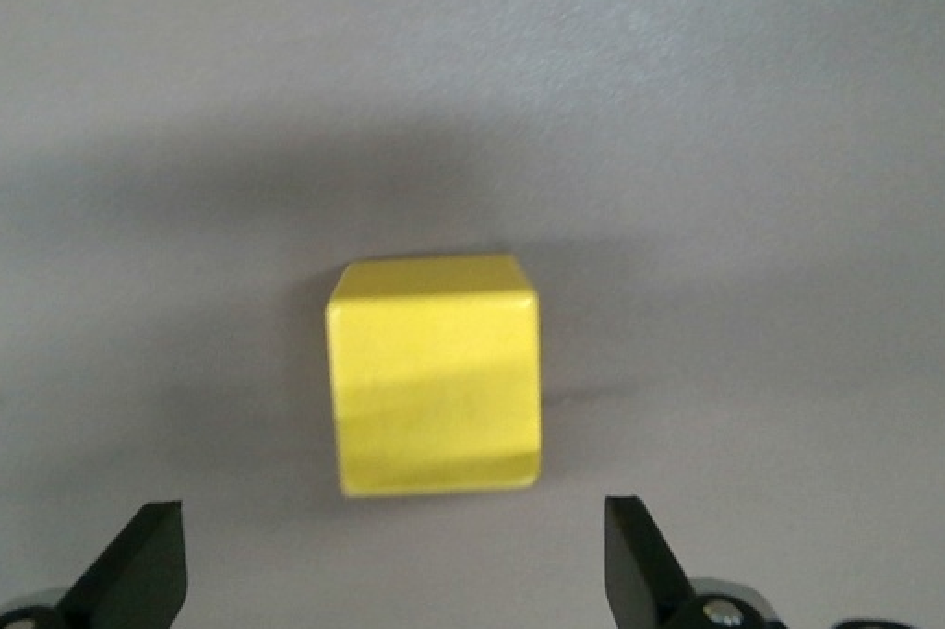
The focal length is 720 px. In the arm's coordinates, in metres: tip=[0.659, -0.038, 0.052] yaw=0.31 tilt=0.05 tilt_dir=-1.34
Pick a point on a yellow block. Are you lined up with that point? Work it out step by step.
Yellow block: at (430, 336)
Spot straight below the gripper: (398, 483)
Gap right in the image ≈ 0.008 m
Gap up in the image ≈ 0.037 m
Image right, in the arm's axes = (cos(yaw), sin(yaw)) = (cos(0.31), sin(0.31)) = (0.952, 0.305)
Image up, in the arm's axes = (-sin(yaw), cos(yaw)) = (-0.305, 0.952)
Move = gap right × image right + gap up × image up = 0.008 × (0.952, 0.305) + 0.037 × (-0.305, 0.952) = (-0.004, 0.038) m
Goal = tip + move = (0.659, -0.038) + (-0.004, 0.038) = (0.655, 0.000) m
Length of the move = √((-0.004)² + 0.038²) = 0.038 m
Lined up (within 0.02 m)? 0.038 ≥ 0.02, so no
